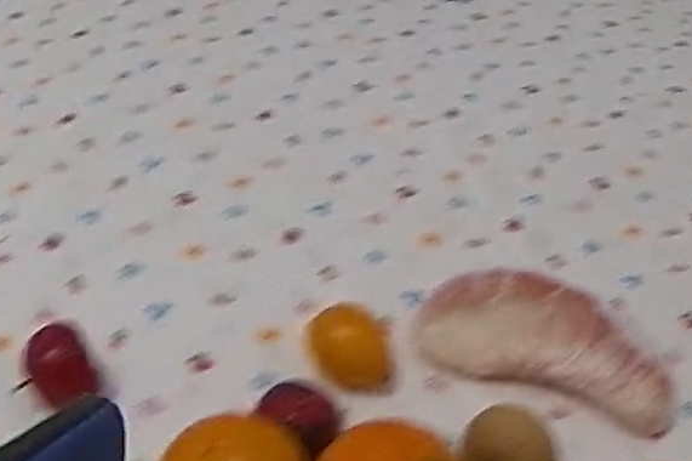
### Sliding the peeled pomelo segment at <532, 329> straight sideways in the image until it meets the dark red fruit at <297, 405>, which direction would it travel: left or right?
Left

### Turning the picture a quarter turn clockwise, is the peeled pomelo segment at <532, 329> then below or above the dark red fruit at <297, 405>?
Below

### Rejecting the object shown lower in the frame, which of the peeled pomelo segment at <532, 329> or the dark red fruit at <297, 405> would be chosen?
The peeled pomelo segment

